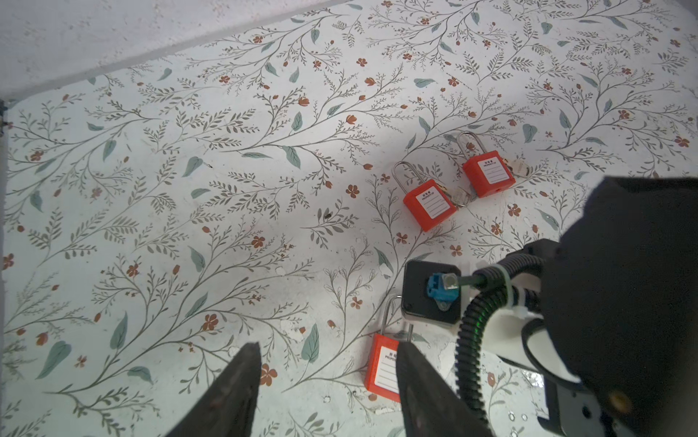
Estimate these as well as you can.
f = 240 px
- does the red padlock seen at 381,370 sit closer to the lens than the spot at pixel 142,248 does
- yes
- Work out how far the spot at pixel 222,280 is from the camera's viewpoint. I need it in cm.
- 26.7cm
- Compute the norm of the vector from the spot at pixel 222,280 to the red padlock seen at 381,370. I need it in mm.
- 182mm
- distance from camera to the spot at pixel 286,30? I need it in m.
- 0.410m
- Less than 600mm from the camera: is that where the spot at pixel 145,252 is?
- yes
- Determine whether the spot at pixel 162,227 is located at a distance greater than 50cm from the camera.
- no
